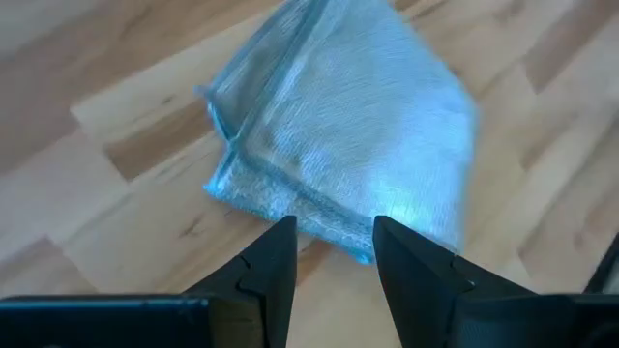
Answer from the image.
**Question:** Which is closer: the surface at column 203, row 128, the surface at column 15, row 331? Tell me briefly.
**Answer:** The surface at column 15, row 331 is closer.

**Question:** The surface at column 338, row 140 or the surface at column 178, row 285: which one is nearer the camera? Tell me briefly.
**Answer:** The nearer one is the surface at column 178, row 285.

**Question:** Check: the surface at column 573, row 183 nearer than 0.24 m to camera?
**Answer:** No.

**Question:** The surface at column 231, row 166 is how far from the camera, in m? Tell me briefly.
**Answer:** Roughly 0.168 m.

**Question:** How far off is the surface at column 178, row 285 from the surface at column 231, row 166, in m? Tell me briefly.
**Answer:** My estimate is 0.067 m.

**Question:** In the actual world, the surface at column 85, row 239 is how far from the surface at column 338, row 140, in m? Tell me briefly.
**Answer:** Straight line: 0.141 m.

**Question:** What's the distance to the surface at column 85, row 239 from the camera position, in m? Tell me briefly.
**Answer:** About 0.146 m.

